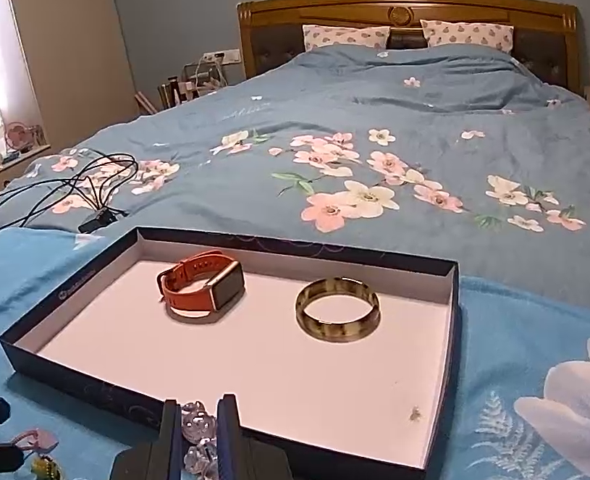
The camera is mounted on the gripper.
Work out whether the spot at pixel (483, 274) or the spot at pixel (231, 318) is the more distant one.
Of the spot at pixel (483, 274) and the spot at pixel (231, 318), the more distant from the viewpoint is the spot at pixel (483, 274).
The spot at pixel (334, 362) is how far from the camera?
The spot at pixel (334, 362) appears at a camera distance of 0.280 m.
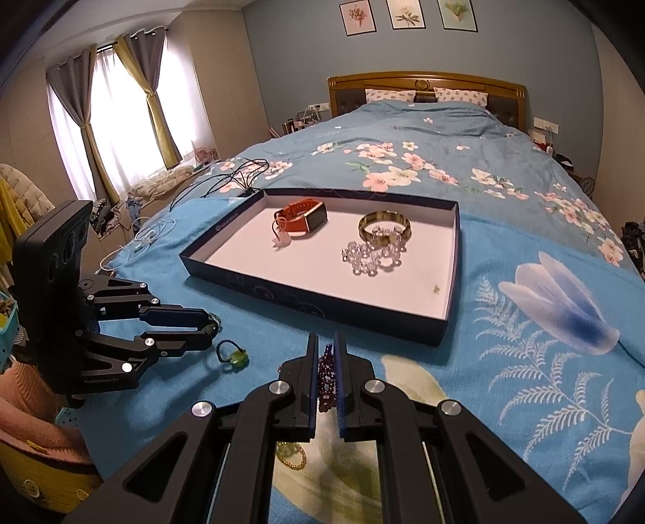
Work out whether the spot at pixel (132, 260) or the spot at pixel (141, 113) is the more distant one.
Of the spot at pixel (132, 260) and the spot at pixel (141, 113), the more distant from the viewpoint is the spot at pixel (141, 113).
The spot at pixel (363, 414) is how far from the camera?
The spot at pixel (363, 414) appears at a camera distance of 0.071 m.
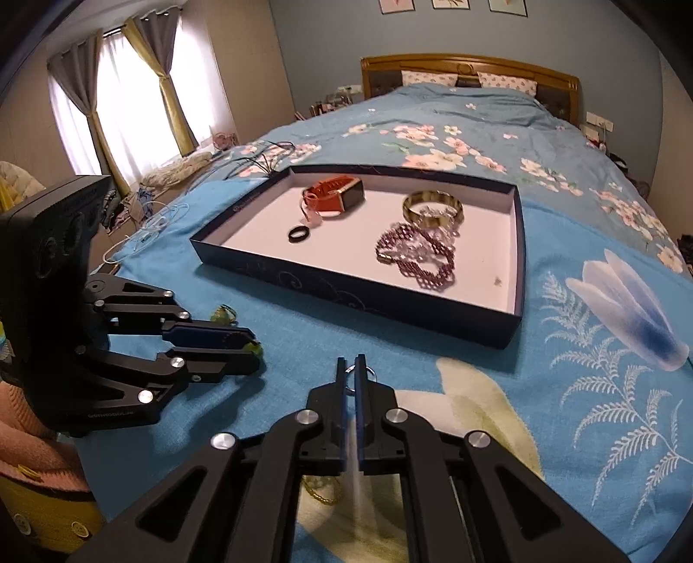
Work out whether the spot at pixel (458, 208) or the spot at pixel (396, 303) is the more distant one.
Of the spot at pixel (458, 208) and the spot at pixel (396, 303), the more distant from the viewpoint is the spot at pixel (458, 208).
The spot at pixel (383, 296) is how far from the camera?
The spot at pixel (383, 296) appears at a camera distance of 0.157 m.
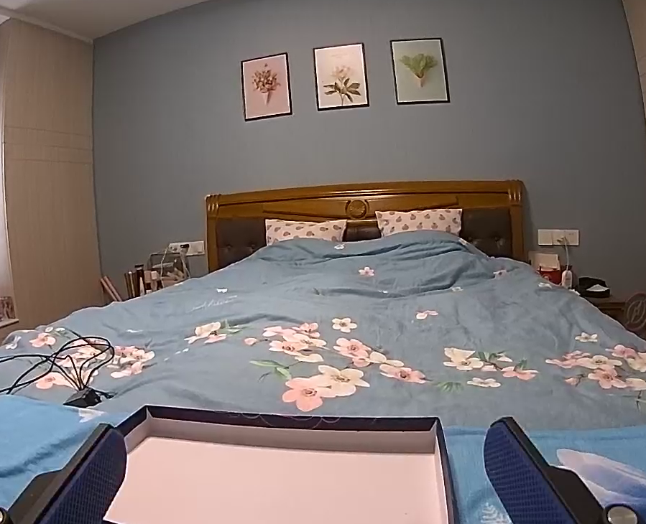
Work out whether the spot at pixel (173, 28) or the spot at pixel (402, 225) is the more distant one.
Of the spot at pixel (173, 28) and the spot at pixel (402, 225), the more distant from the viewpoint is the spot at pixel (173, 28).
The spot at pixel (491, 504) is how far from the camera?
The spot at pixel (491, 504) appears at a camera distance of 0.278 m.
